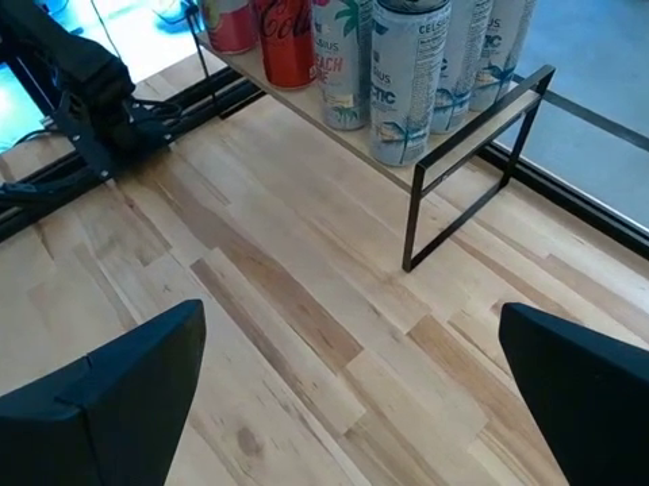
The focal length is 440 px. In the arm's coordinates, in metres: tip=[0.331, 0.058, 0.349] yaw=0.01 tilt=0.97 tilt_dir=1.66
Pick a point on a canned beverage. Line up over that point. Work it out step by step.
Canned beverage: at (335, 58)
Going straight down, the gripper lands at: (381, 484)
Error right in the picture ~ -0.014 m
Error up in the picture ~ 0.315 m
Picture right, in the arm's axes = (cos(yaw), sin(yaw)) = (cos(0.01), sin(0.01)) = (1.000, 0.010)
Picture up, in the arm's axes = (-sin(yaw), cos(yaw)) = (-0.010, 1.000)
Move = error right * picture right + error up * picture up = -0.014 * (1.000, 0.010) + 0.315 * (-0.010, 1.000) = (-0.017, 0.315) m
Goal = tip + move = (0.331, 0.058) + (-0.017, 0.315) = (0.314, 0.373) m
Distance to move = sqrt((-0.017)**2 + 0.315**2) = 0.315 m
Lined up to begin with (within 0.02 m)? 0.315 >= 0.02, so no
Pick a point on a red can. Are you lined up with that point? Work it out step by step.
Red can: at (279, 42)
Going straight down, the gripper lands at: (381, 484)
Error right in the picture ~ -0.074 m
Error up in the picture ~ 0.388 m
Picture right, in the arm's axes = (cos(yaw), sin(yaw)) = (cos(0.01), sin(0.01)) = (1.000, 0.010)
Picture up, in the arm's axes = (-sin(yaw), cos(yaw)) = (-0.010, 1.000)
Move = error right * picture right + error up * picture up = -0.074 * (1.000, 0.010) + 0.388 * (-0.010, 1.000) = (-0.078, 0.387) m
Goal = tip + move = (0.331, 0.058) + (-0.078, 0.387) = (0.253, 0.445) m
Distance to move = sqrt((-0.078)**2 + 0.387**2) = 0.395 m
Lined up (within 0.02 m)? 0.395 >= 0.02, so no
